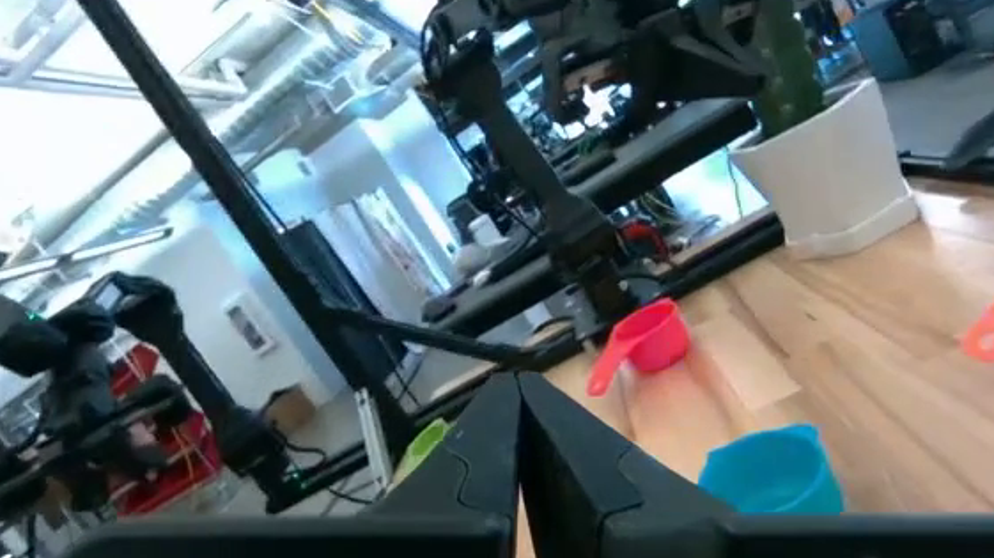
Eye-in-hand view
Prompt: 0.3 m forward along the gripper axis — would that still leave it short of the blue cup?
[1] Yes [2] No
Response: 2

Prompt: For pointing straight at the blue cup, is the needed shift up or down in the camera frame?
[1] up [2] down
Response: 2

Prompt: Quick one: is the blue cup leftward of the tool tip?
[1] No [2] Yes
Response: 1

